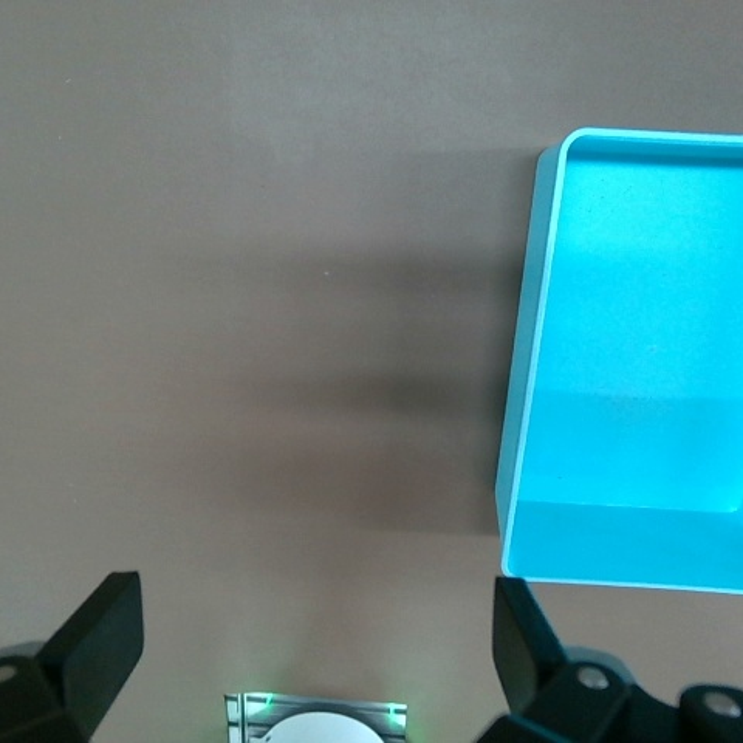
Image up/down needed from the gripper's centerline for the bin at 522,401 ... Up.
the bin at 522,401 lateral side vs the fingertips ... Right.
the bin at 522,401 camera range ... 16 in.
